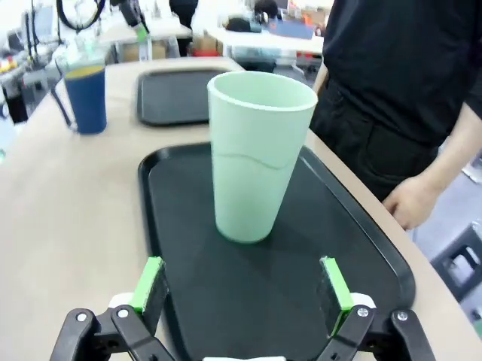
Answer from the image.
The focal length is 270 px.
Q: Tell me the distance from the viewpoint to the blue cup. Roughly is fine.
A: about 38 cm
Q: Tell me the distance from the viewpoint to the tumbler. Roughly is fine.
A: about 21 cm
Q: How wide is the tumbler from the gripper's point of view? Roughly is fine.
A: about 8 cm
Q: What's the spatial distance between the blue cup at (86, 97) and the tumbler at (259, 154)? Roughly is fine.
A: about 34 cm
